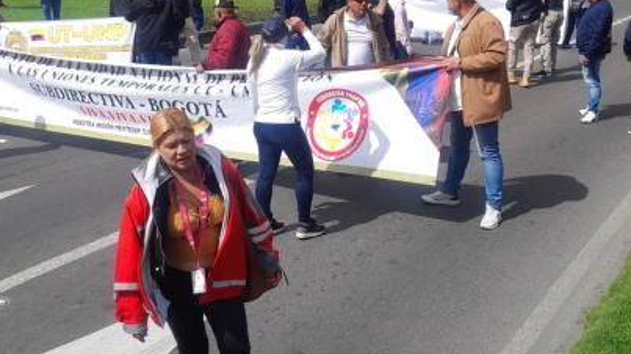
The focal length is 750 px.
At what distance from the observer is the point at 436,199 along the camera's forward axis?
6924mm

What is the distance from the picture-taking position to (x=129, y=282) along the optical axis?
3.22 meters

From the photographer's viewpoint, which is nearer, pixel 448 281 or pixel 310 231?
pixel 448 281

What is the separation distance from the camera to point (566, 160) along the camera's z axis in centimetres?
816

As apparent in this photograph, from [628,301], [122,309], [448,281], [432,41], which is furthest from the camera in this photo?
[432,41]

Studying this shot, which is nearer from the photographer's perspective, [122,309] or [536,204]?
[122,309]

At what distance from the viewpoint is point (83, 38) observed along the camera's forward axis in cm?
1034

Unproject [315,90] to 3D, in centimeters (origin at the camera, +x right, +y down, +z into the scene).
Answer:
(0, -80, 684)

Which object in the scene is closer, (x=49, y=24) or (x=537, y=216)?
(x=537, y=216)

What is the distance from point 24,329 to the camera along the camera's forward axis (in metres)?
4.83

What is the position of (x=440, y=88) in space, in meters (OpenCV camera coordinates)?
(1.07, -0.76, 6.37)

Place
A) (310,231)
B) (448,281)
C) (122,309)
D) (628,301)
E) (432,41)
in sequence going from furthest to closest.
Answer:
1. (432,41)
2. (310,231)
3. (448,281)
4. (628,301)
5. (122,309)

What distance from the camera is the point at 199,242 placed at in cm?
327

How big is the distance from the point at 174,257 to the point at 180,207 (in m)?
0.23

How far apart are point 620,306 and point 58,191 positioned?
5475 mm

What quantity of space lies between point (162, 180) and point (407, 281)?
2.65 meters

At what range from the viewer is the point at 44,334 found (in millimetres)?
4767

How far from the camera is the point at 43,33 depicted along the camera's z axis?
420 inches

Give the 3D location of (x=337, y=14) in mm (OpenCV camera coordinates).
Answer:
(237, -1750, 8037)

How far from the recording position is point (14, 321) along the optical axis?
16.2 feet

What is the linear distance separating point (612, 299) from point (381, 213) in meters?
2.52

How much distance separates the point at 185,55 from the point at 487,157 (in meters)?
10.4

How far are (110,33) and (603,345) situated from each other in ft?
26.5
